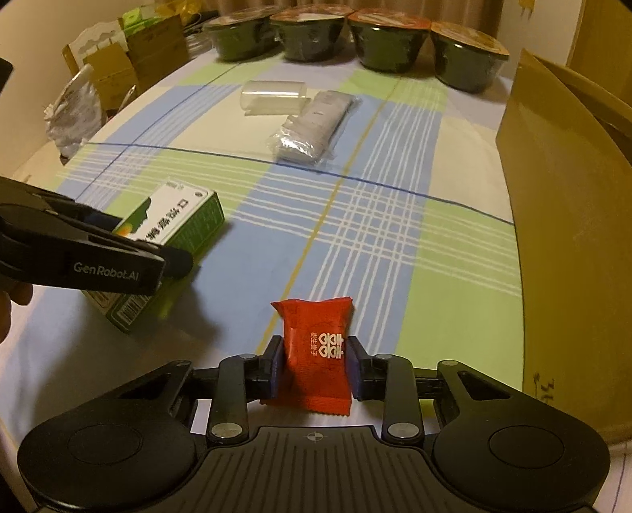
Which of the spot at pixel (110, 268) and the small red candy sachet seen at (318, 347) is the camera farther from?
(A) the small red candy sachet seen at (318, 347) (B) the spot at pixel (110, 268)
A
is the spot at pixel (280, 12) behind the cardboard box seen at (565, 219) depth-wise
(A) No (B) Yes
B
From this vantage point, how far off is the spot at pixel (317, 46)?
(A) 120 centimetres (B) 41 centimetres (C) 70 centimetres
B
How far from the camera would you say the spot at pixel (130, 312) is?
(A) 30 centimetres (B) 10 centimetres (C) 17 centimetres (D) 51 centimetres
C
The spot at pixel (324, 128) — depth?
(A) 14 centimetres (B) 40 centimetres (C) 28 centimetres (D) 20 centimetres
C
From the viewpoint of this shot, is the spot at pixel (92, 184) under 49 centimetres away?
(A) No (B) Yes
B
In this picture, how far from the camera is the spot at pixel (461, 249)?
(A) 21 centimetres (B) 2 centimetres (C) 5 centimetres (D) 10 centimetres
A
